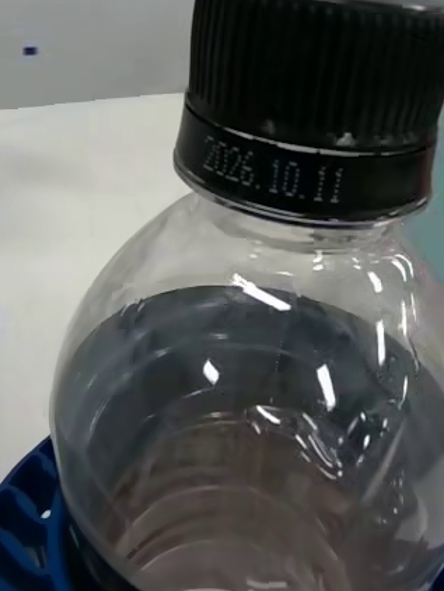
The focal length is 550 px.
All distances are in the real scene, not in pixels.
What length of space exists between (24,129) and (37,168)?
5.96 inches

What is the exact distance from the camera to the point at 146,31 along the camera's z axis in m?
1.397

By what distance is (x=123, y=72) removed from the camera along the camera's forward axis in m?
1.421

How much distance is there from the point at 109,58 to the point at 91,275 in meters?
1.145

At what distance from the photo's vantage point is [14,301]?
1.268 ft

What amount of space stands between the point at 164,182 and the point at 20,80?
903 millimetres

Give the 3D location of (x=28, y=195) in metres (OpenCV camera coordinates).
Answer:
(-0.189, -0.099, 0.538)

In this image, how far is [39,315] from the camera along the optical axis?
1.231ft

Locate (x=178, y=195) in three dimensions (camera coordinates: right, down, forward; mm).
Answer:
(-44, -103, 559)

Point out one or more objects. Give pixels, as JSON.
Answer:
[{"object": "PET bottle", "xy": [266, 406]}]

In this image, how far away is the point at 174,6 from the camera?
1409 millimetres

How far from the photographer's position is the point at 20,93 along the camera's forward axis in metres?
1.298

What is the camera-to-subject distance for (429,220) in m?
0.410

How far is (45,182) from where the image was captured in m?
0.568
